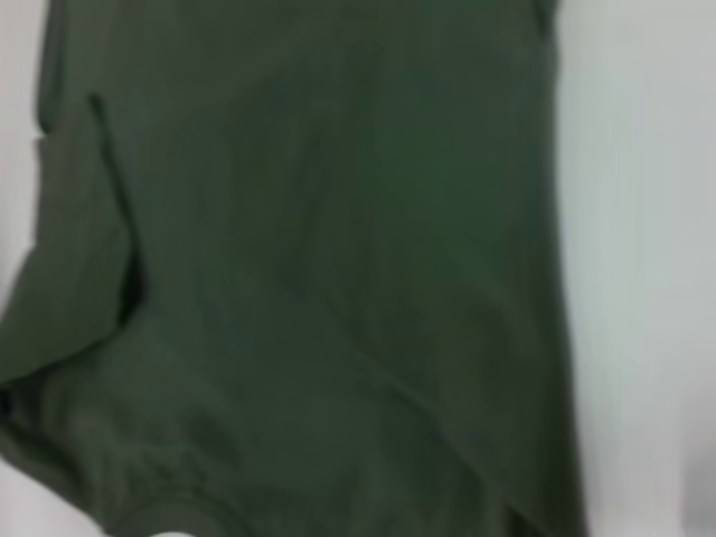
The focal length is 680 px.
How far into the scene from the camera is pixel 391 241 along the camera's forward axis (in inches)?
11.68

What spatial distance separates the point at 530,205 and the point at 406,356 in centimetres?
8.3

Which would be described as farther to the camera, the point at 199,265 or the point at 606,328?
the point at 199,265

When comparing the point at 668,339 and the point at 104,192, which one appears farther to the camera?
the point at 104,192

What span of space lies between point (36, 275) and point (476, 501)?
44.3 cm

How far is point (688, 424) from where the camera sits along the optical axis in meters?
0.211

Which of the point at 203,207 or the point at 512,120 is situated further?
the point at 203,207

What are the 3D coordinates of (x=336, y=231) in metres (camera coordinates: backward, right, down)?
(-0.323, -0.014, -0.019)

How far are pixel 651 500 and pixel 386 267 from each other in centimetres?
13.7

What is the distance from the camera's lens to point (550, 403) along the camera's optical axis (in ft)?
0.794

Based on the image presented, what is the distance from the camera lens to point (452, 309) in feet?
0.897

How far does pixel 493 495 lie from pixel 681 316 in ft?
0.312

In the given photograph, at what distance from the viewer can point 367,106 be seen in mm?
310

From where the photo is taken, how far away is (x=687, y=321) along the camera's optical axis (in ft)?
0.698

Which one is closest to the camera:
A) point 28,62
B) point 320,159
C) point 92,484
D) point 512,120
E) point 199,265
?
point 512,120

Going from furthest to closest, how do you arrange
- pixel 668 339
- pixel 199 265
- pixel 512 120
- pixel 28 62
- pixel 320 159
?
pixel 28 62 > pixel 199 265 > pixel 320 159 > pixel 512 120 > pixel 668 339

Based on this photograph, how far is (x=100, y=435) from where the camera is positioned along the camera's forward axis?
470 mm

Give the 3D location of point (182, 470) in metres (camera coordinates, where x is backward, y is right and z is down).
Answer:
(-0.396, -0.105, 0.116)

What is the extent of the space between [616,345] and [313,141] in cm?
17.9

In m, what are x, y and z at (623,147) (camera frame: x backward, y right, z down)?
(-0.230, 0.087, -0.042)

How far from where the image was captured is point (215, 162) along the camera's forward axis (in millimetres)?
405

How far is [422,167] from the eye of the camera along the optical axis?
0.942ft

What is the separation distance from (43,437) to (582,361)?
0.434 meters
